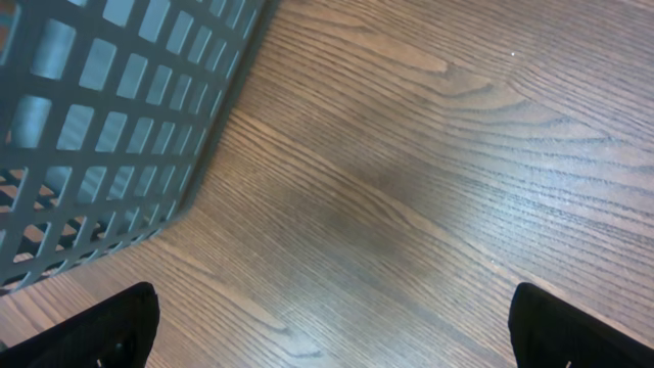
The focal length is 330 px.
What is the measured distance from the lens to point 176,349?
362 millimetres

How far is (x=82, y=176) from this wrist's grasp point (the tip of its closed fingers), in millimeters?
175

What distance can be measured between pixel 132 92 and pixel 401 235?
22.9 centimetres

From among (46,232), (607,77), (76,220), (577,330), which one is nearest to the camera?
(577,330)

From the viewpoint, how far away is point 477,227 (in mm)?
278

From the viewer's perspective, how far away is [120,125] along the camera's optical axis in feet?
0.66

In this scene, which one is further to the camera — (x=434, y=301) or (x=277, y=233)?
(x=277, y=233)

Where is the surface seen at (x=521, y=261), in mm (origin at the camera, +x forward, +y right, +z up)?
(269, 158, -62)

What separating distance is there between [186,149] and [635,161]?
35.4cm

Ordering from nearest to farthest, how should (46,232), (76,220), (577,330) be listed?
(577,330) < (46,232) < (76,220)

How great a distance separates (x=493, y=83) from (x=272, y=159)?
0.21 meters

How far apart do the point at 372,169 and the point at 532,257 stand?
5.88 inches

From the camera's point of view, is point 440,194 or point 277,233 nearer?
point 440,194

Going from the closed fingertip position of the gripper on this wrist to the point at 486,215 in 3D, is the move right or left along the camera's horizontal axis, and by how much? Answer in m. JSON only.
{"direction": "right", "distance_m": 0.133}

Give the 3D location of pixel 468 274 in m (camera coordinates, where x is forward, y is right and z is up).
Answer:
(0.280, 0.119, -0.076)

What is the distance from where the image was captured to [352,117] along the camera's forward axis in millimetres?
304

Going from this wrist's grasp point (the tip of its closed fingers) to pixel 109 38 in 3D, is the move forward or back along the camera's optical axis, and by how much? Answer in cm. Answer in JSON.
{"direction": "forward", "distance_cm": 7.0}

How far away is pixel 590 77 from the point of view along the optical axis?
0.834 ft

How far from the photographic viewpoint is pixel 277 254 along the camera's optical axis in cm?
32.7

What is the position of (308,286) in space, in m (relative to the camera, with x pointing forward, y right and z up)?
(0.319, -0.020, -0.098)

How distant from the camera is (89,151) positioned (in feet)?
0.62

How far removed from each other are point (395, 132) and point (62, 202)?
24.3 centimetres

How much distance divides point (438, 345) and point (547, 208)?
14.7 cm

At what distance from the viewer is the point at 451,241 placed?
0.28m

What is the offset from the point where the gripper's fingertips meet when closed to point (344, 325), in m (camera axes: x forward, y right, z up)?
(0.215, 0.016, -0.098)

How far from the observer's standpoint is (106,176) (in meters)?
0.21
